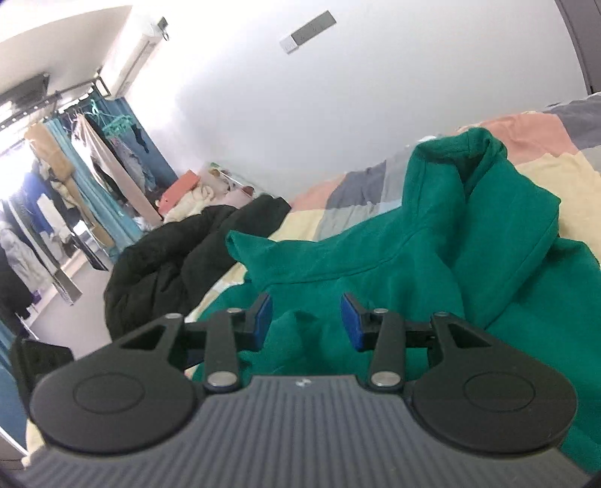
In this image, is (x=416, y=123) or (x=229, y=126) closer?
(x=416, y=123)

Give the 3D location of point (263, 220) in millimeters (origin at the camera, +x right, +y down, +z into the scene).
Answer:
(-105, -32, 705)

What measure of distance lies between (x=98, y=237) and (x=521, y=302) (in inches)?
69.28

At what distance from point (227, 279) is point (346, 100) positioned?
4.017 ft

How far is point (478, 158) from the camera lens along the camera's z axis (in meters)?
0.279

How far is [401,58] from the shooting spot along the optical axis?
1.155m

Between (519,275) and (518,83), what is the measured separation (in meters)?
1.472

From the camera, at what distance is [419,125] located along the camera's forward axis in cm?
134.8

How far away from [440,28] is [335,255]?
136.1 cm

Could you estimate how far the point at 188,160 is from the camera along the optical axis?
2034 mm

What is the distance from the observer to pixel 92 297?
1637mm

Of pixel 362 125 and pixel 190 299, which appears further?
pixel 362 125

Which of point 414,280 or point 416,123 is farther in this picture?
point 416,123

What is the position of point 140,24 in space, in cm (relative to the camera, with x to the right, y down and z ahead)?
(-110.5, -140.5, 122.0)

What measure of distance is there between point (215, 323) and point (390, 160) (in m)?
0.571

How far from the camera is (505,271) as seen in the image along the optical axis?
19.2 cm

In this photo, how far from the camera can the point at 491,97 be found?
108.5cm

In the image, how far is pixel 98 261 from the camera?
1282 millimetres

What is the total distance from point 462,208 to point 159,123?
2.264 meters

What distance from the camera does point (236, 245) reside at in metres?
0.451

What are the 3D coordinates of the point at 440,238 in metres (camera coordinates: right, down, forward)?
(0.130, 0.006, 0.244)

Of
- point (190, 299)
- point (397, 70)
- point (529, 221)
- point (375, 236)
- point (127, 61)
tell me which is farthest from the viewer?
point (127, 61)

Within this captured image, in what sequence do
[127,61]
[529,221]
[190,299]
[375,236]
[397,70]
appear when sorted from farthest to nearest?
1. [127,61]
2. [397,70]
3. [190,299]
4. [375,236]
5. [529,221]
